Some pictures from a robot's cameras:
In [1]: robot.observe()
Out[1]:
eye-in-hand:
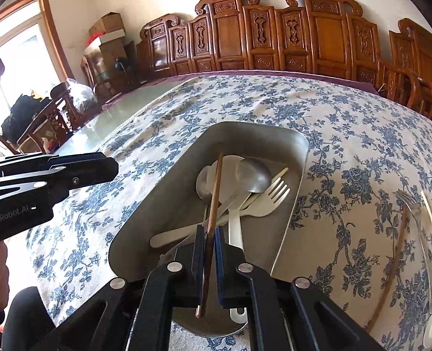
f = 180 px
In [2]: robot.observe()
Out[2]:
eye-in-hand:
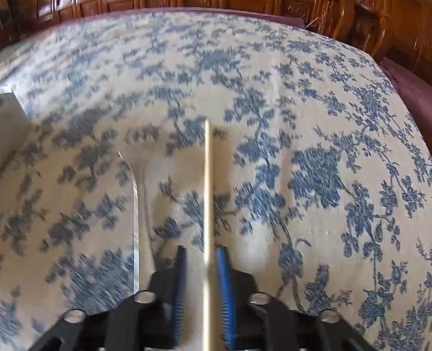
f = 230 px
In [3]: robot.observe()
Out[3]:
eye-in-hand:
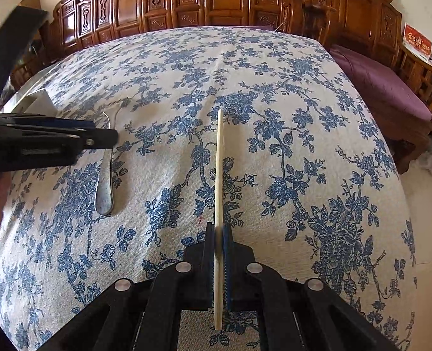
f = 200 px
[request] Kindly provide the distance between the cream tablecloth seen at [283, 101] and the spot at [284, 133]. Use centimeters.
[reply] 6.0 cm
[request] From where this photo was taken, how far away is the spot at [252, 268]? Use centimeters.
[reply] 7.8 cm
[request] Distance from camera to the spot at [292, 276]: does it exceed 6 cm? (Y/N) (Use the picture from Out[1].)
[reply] Y
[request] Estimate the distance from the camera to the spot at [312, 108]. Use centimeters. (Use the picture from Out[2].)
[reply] 23.3 cm
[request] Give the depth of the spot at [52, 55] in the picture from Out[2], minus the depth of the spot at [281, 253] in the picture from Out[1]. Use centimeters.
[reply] 20.0 cm
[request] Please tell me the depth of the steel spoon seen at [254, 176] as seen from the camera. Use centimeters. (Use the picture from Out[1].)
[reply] 19.6 cm
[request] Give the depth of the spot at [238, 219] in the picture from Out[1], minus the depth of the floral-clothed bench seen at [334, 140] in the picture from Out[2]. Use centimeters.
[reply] -4.3 cm
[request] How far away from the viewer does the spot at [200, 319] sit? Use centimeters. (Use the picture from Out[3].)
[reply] 9.5 cm
